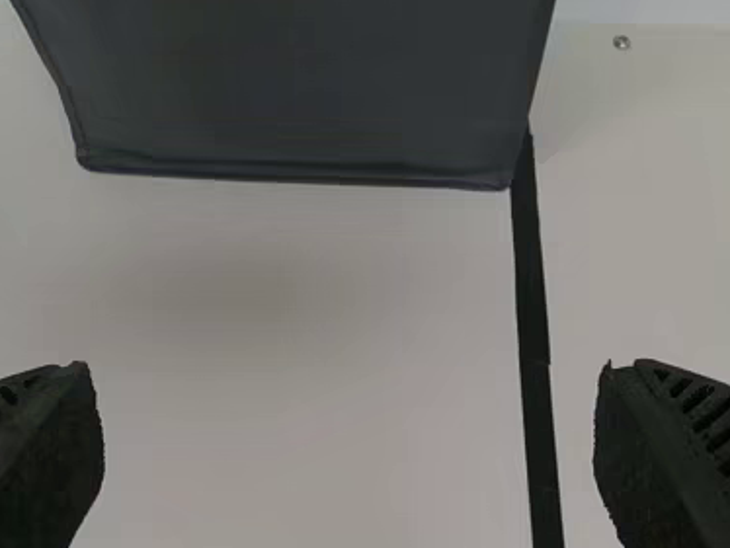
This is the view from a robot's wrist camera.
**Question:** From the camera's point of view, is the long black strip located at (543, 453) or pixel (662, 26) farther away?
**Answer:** pixel (662, 26)

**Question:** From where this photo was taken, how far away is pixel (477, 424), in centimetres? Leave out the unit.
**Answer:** 44.5

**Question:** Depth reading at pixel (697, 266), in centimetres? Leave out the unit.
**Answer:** 50.2

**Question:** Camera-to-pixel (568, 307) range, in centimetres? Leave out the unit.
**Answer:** 48.4

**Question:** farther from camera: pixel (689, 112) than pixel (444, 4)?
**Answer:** yep

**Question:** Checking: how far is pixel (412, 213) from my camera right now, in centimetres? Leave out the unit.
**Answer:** 51.7

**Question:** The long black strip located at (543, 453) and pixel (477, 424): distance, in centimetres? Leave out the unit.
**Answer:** 4.2

